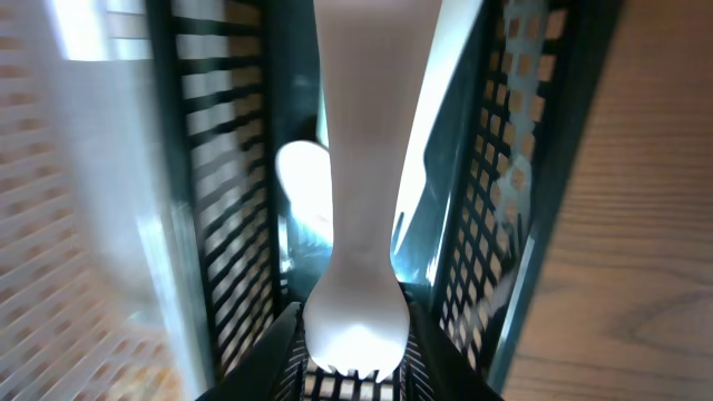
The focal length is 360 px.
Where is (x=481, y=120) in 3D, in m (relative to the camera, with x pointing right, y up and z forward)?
(0.059, 0.036, 0.165)

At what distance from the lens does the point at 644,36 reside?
0.540 feet

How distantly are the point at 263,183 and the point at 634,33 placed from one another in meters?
0.19

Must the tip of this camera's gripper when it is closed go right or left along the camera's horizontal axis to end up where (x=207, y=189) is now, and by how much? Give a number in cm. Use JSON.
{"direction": "left", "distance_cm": 5.5}

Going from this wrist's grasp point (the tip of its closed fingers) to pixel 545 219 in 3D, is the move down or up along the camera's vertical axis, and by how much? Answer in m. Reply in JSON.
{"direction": "up", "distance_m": 0.028}

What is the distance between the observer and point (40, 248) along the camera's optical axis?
22.0 centimetres

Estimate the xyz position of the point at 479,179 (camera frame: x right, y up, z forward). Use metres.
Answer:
(0.058, 0.009, 0.166)

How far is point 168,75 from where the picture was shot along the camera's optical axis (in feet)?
0.35

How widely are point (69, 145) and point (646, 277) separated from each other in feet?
1.16

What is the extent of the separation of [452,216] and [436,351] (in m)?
0.13

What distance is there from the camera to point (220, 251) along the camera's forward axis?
0.492 ft

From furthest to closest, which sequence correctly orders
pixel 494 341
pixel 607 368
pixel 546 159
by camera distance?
pixel 607 368
pixel 494 341
pixel 546 159

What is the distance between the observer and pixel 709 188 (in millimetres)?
189

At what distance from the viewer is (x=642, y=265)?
21.1 centimetres

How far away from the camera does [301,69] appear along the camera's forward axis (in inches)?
7.00

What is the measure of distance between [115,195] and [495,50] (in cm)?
22.8

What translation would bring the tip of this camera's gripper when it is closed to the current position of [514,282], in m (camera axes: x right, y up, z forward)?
(0.060, 0.004, 0.039)

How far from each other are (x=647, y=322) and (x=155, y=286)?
324 millimetres

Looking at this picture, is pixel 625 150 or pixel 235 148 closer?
pixel 235 148

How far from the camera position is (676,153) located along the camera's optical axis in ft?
0.60

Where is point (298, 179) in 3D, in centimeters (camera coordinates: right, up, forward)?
(-2.8, 1.0, 18.2)

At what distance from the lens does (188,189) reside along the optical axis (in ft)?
0.41

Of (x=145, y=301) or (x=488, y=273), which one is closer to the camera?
(x=488, y=273)

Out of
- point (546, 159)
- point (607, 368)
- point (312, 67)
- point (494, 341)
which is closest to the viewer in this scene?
point (546, 159)

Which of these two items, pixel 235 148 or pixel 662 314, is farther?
pixel 662 314

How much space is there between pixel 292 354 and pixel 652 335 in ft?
0.84

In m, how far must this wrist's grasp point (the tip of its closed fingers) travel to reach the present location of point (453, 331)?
0.11
